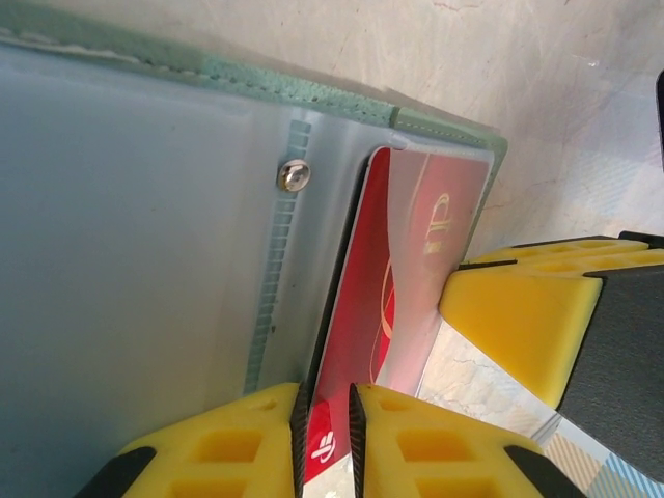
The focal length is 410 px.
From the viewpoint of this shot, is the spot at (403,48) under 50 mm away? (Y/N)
N
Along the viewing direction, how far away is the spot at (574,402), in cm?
10.1 cm
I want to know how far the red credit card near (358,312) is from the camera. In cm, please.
9.5 cm
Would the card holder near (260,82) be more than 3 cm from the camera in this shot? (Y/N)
Y
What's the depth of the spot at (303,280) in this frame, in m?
0.082 m
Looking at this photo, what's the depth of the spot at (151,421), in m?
0.072 m
